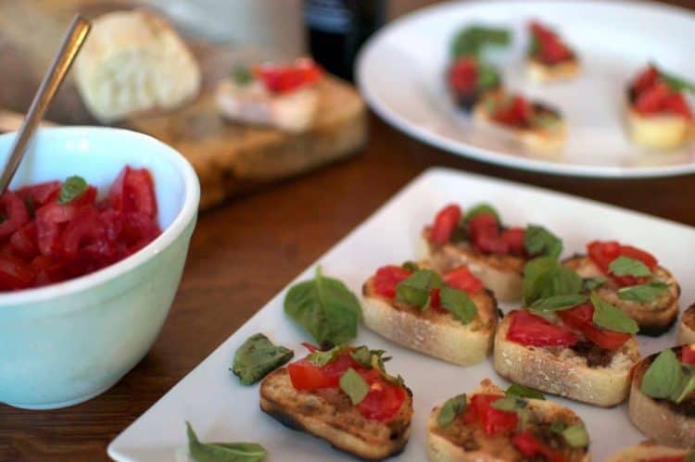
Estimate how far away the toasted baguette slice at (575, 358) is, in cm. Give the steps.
Opposite edges: (493, 339), (630, 373)
Actual span ≈ 6.7 cm
Span in pixels = √((630 - 493)² + (373 - 339)²) = 141 px
Focal length ≈ 1460 px
Depth = focal length × actual span / span in pixels = 1460 × 6.7 / 141 = 69.4 cm
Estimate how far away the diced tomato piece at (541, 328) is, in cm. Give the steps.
Opposite edges: (506, 316), (577, 342)
Actual span ≈ 3.6 cm
Span in pixels = √((577 - 506)² + (342 - 316)²) = 76 px
Depth = focal length × actual span / span in pixels = 1460 × 3.6 / 76 = 69.2 cm
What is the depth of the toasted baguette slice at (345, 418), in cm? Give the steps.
Opposite edges: (259, 401), (411, 427)
Actual span ≈ 6.9 cm
Span in pixels = √((411 - 259)² + (427 - 401)²) = 154 px
Depth = focal length × actual span / span in pixels = 1460 × 6.9 / 154 = 65.4 cm
